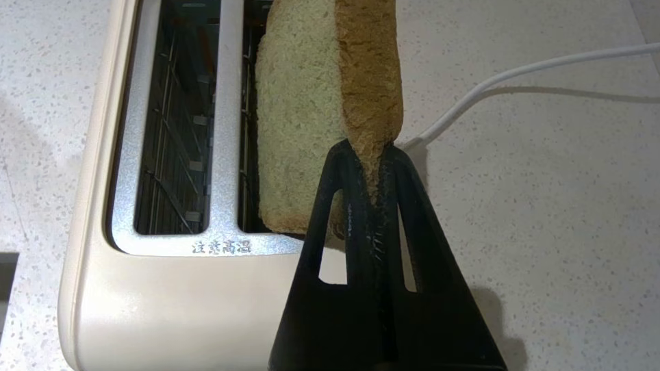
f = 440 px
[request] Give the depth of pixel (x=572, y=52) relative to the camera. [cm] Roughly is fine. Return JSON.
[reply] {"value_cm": 47}
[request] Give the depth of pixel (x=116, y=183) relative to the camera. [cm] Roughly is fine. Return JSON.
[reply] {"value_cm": 18}
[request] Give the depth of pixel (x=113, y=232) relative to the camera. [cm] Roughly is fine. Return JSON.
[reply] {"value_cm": 18}
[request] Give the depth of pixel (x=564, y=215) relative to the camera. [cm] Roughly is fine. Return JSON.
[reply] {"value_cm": 39}
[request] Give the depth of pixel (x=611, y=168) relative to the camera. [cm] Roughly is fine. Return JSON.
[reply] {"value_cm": 42}
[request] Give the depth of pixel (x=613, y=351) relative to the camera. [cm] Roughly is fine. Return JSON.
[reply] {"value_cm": 35}
